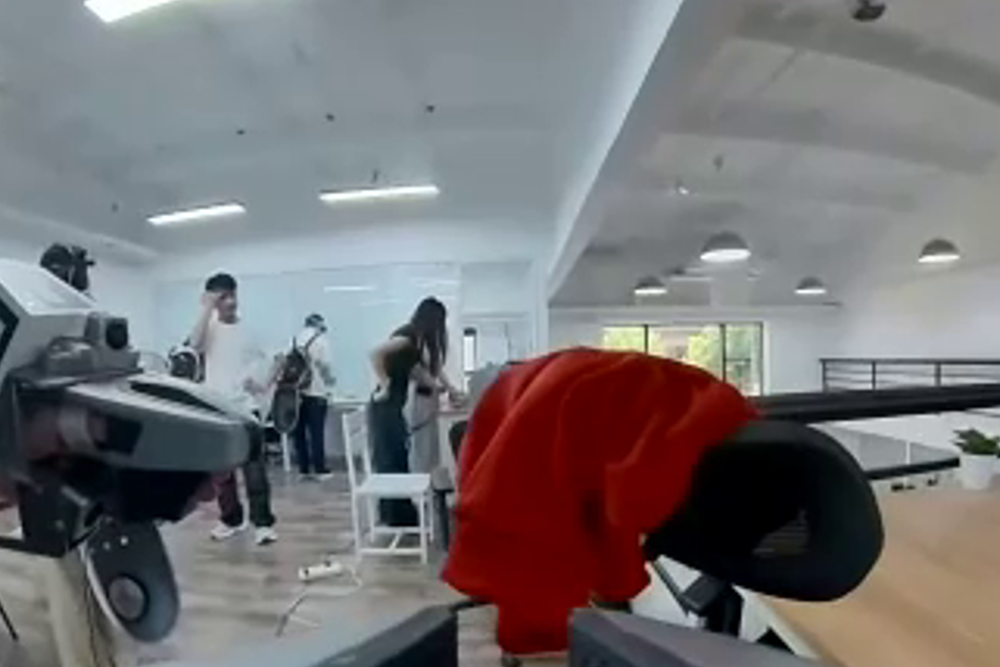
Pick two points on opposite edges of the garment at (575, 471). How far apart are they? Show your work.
Real size: about 16.8 cm
Endpoints: (495, 598), (649, 357)
Apparent size = sqrt((649 - 495)^2 + (598 - 357)^2) = 286 px
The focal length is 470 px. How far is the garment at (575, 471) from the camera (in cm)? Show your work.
Depth = focal length * real size / apparent size = 470 * 16.8 / 286 = 27.6 cm
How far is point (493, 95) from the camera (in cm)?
418.0
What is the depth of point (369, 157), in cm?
511.2
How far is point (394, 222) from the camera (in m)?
5.45
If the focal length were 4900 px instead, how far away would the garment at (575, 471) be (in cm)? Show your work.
Depth = focal length * real size / apparent size = 4900 * 16.8 / 286 = 287.8 cm
